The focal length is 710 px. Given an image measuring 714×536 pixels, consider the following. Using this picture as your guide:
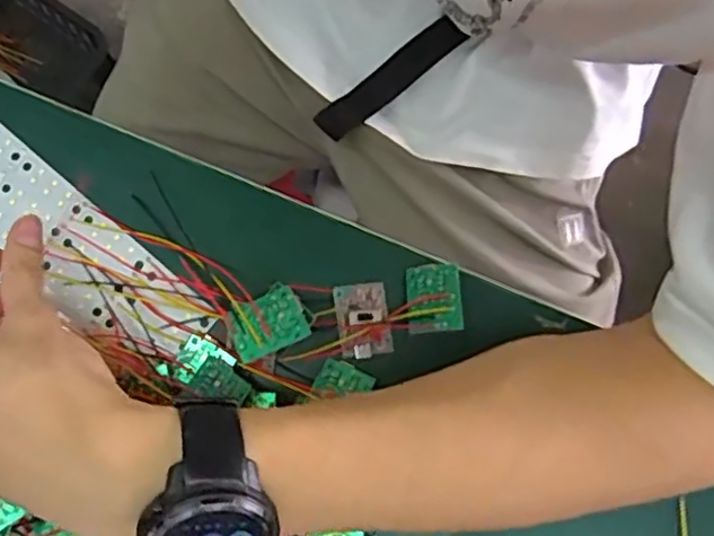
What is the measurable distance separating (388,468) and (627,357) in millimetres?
117

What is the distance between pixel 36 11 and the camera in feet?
3.51

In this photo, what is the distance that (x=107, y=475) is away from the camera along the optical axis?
0.25 meters

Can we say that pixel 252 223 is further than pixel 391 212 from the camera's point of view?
No

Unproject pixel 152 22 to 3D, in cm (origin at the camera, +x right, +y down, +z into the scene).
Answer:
(-17.2, -20.8, 56.2)

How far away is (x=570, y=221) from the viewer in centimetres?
53.4

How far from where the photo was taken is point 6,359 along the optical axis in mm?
260

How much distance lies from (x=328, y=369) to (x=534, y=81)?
0.816 feet

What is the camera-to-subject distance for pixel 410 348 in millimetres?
361

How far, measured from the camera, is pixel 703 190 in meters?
0.29

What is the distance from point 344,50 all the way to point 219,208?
189mm

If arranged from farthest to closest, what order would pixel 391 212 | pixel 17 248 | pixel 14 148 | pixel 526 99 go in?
pixel 391 212 > pixel 526 99 > pixel 14 148 > pixel 17 248

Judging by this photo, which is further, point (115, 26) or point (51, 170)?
point (115, 26)

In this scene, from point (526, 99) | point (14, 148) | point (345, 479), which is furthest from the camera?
point (526, 99)

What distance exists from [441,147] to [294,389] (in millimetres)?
229

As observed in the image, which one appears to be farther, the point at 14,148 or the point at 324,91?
the point at 324,91

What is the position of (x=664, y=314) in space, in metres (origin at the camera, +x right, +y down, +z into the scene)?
(0.122, 0.017, 0.310)

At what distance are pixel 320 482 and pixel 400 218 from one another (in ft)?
0.97

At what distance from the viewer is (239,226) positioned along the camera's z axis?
375 mm

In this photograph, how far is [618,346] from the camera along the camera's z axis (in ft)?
1.06

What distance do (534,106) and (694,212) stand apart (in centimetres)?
20.2

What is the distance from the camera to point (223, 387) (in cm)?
33.4

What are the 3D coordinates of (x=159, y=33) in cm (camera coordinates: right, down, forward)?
(-16.4, -19.5, 55.5)
